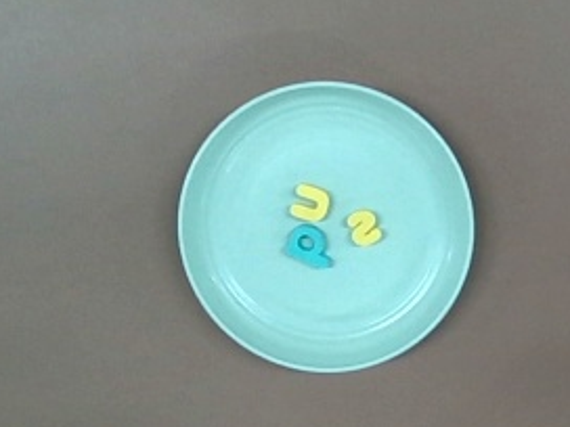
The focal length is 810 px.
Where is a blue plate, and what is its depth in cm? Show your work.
Position in the image: (313, 298)
Edges: (179, 227), (472, 227)
Span in pixels = 472 - 179 = 293 px
True span ≈ 19.8 cm
Depth = focal length * true span / span in pixels = 810 * 19.8 / 293 = 54.7 cm
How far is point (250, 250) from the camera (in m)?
0.56
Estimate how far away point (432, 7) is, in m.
0.54
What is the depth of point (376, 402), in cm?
59.8
